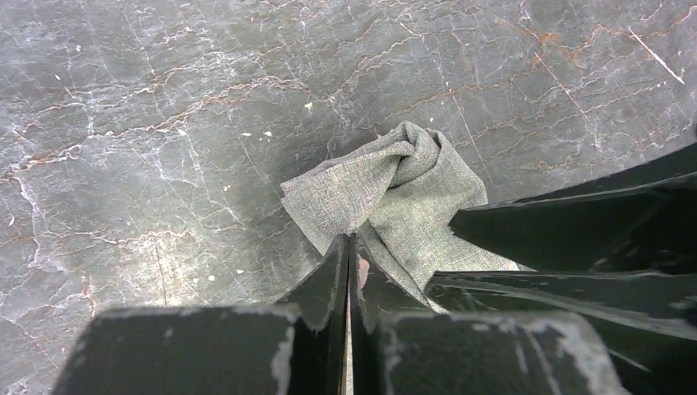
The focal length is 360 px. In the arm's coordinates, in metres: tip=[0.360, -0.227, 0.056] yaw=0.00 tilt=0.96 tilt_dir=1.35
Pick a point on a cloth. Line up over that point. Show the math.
Cloth: pixel (385, 192)
Going straight down, the gripper lands at: (326, 236)
Error right in the picture ≈ 0.024 m
Error up in the picture ≈ 0.022 m
Picture right, in the arm's axes = (cos(yaw), sin(yaw)) = (cos(0.00), sin(0.00)) = (1.000, 0.000)
Picture up, in the arm's axes = (-sin(yaw), cos(yaw)) = (0.000, 1.000)
Move = error right × picture right + error up × picture up = 0.024 × (1.000, 0.000) + 0.022 × (0.000, 1.000) = (0.024, 0.022) m
Target = tip + move = (0.360, -0.227) + (0.024, 0.022) = (0.384, -0.205) m
Length of the move = √(0.024² + 0.022²) = 0.033 m
Lined up to begin with (within 0.02 m)? 0.033 ≥ 0.02, so no
